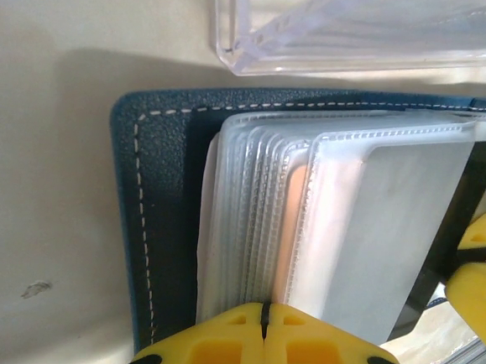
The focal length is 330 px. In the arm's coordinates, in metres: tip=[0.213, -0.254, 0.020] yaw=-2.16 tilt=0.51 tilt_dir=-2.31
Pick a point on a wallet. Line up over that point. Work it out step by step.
Wallet: at (166, 163)
Going straight down, the gripper lands at: (249, 298)
Error right in the picture: about -0.019 m
Error up in the picture: about 0.050 m
Picture right, in the arm's axes = (cos(yaw), sin(yaw)) = (cos(-2.16), sin(-2.16)) = (-0.556, -0.831)
Picture up, in the arm's axes = (-sin(yaw), cos(yaw)) = (0.831, -0.556)
Move = error right * picture right + error up * picture up = -0.019 * (-0.556, -0.831) + 0.050 * (0.831, -0.556) = (0.052, -0.012) m
Goal = tip + move = (0.213, -0.254) + (0.052, -0.012) = (0.265, -0.266) m
Distance to move = sqrt(0.052^2 + (-0.012)^2) = 0.053 m
Lined up to begin with (within 0.02 m)? 0.053 >= 0.02, so no
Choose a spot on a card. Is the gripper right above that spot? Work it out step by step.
Card: at (484, 176)
Going straight down, the gripper lands at: (249, 298)
Error right in the picture: about 0.084 m
Error up in the picture: about 0.027 m
Picture right, in the arm's axes = (cos(yaw), sin(yaw)) = (cos(-2.16), sin(-2.16)) = (-0.556, -0.831)
Picture up, in the arm's axes = (-sin(yaw), cos(yaw)) = (0.831, -0.556)
Move = error right * picture right + error up * picture up = 0.084 * (-0.556, -0.831) + 0.027 * (0.831, -0.556) = (-0.024, -0.085) m
Goal = tip + move = (0.213, -0.254) + (-0.024, -0.085) = (0.189, -0.339) m
Distance to move = sqrt((-0.024)^2 + (-0.085)^2) = 0.088 m
Lined up (within 0.02 m)? 0.088 >= 0.02, so no
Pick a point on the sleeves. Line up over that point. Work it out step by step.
Sleeves: at (250, 205)
Going straight down, the gripper lands at: (249, 298)
Error right in the picture: about -0.004 m
Error up in the picture: about 0.039 m
Picture right, in the arm's axes = (cos(yaw), sin(yaw)) = (cos(-2.16), sin(-2.16)) = (-0.556, -0.831)
Picture up, in the arm's axes = (-sin(yaw), cos(yaw)) = (0.831, -0.556)
Move = error right * picture right + error up * picture up = -0.004 * (-0.556, -0.831) + 0.039 * (0.831, -0.556) = (0.035, -0.018) m
Goal = tip + move = (0.213, -0.254) + (0.035, -0.018) = (0.248, -0.272) m
Distance to move = sqrt(0.035^2 + (-0.018)^2) = 0.039 m
Lined up to begin with (within 0.02 m)? 0.039 >= 0.02, so no
